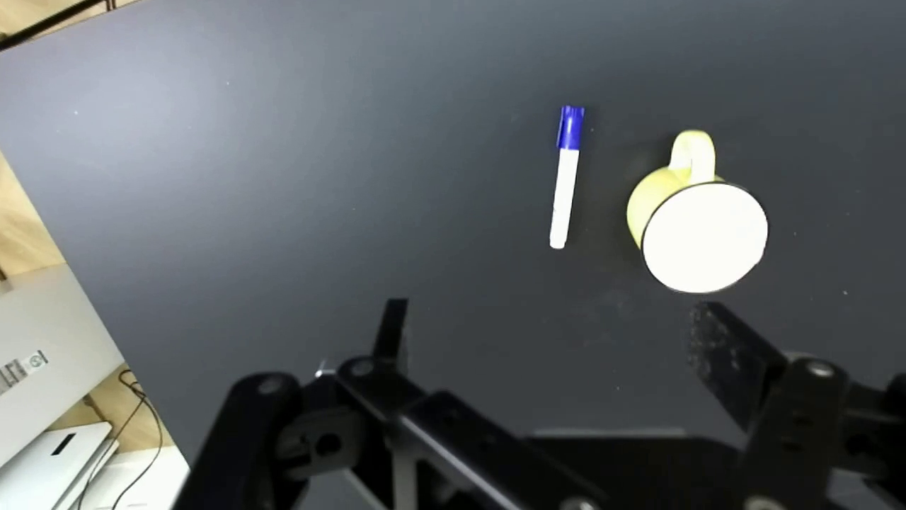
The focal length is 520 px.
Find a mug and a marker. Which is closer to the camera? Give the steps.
Mug: at (696, 218), depth: about 40.0 cm
Marker: at (570, 114), depth: about 45.0 cm
Depths: 40.0 < 45.0
Closer to the camera: mug
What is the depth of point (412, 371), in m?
0.590
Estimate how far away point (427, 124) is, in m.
0.479
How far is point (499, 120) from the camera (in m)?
0.472
